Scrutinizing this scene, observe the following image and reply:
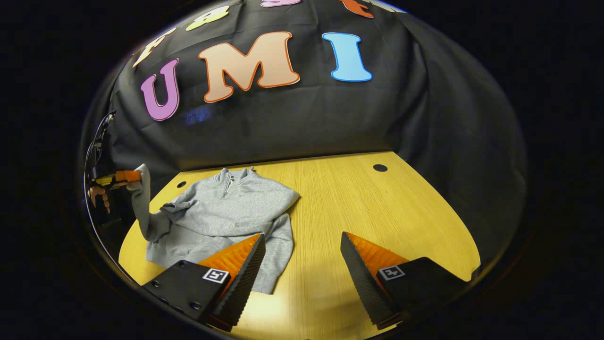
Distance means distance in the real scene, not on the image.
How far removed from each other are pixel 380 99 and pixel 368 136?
0.198 m

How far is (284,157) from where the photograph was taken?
65.7cm

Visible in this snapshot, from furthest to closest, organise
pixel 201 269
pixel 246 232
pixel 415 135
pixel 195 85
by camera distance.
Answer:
pixel 415 135 > pixel 195 85 > pixel 246 232 > pixel 201 269

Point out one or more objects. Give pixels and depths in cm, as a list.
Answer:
- yellow wooden table [377, 212]: 34.6 cm
- grey zip-neck sweatshirt [222, 212]: 37.7 cm

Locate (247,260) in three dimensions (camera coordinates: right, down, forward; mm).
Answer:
(-41, 73, 90)

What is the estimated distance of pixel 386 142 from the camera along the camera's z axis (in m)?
0.619

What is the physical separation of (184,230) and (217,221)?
0.458 ft

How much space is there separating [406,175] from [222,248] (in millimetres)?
615

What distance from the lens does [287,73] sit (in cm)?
45.8

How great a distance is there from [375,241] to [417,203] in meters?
0.197

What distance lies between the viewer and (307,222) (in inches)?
13.95

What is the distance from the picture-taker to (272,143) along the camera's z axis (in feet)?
2.001

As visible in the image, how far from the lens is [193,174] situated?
615 mm

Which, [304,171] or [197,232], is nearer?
[197,232]

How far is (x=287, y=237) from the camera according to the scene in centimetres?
30.1

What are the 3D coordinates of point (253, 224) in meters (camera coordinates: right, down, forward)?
(-0.105, 0.121, 0.295)

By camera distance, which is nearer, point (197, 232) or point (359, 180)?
point (197, 232)

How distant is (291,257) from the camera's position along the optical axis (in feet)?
0.879
